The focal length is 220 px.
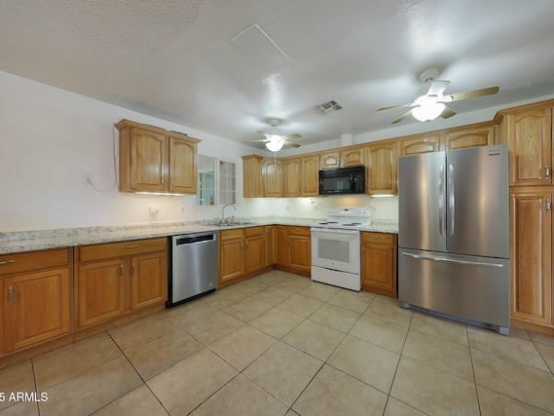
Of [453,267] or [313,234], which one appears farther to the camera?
[313,234]

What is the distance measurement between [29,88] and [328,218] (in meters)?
4.18

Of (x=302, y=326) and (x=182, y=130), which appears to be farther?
(x=182, y=130)

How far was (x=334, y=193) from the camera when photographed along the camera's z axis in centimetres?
371

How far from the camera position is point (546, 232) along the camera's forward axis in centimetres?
192

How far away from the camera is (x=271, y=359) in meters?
1.80

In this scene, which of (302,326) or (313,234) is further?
(313,234)

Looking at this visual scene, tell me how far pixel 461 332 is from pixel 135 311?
11.2ft

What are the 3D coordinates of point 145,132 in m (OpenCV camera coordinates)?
(-1.66, -0.97, 2.89)

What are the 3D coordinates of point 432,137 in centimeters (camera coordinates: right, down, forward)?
(218, -97, 288)

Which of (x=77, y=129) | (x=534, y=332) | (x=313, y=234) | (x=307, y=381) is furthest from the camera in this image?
(x=313, y=234)

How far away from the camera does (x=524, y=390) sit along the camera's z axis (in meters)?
1.39

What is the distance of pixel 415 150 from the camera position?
302 cm

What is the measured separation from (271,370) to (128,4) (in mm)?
2750

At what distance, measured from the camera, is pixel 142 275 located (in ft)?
8.31

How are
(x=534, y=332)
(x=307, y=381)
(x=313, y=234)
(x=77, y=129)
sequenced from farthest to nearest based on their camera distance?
1. (x=313, y=234)
2. (x=77, y=129)
3. (x=534, y=332)
4. (x=307, y=381)

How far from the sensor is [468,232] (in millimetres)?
2150

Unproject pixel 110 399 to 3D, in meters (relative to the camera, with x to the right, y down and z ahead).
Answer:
(-1.08, 1.26, 1.49)

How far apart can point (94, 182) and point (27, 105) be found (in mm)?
905

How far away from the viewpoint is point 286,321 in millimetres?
2361

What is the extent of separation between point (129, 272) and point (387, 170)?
11.8 ft

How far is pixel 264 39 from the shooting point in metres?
1.71

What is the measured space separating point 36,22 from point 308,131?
10.3ft
